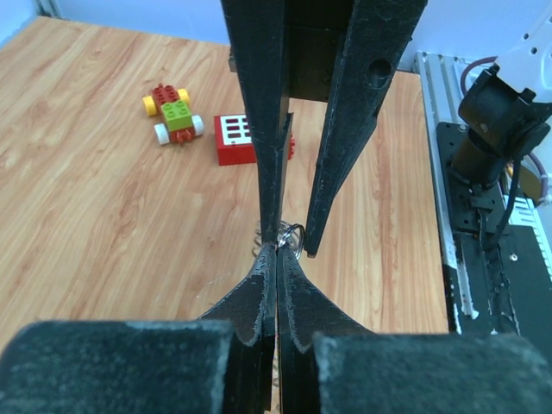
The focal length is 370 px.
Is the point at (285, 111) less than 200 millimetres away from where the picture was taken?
yes
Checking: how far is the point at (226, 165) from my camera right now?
About 494 millimetres.
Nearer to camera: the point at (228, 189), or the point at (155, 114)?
The point at (228, 189) is in front.
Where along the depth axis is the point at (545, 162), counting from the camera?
Roughly 536 millimetres from the viewpoint.
